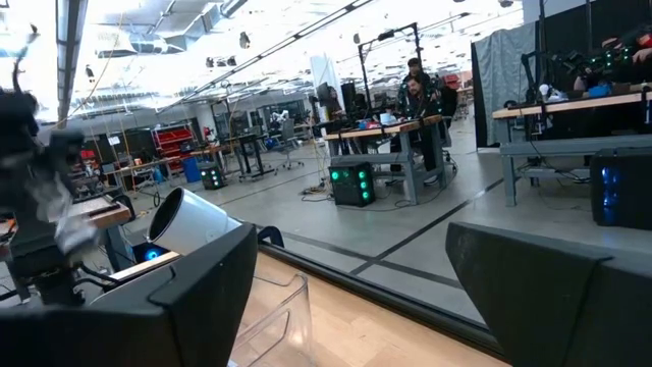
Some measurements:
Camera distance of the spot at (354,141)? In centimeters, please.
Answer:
Around 388.9 centimeters.
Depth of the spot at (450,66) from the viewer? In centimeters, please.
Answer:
Around 517.5 centimeters.
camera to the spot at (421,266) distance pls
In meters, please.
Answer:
Around 2.228 meters.
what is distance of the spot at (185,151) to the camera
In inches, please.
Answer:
Around 215.9 inches.
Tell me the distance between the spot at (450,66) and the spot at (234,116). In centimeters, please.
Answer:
Around 361.8 centimeters.
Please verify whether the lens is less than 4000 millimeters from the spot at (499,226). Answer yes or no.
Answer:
Yes.
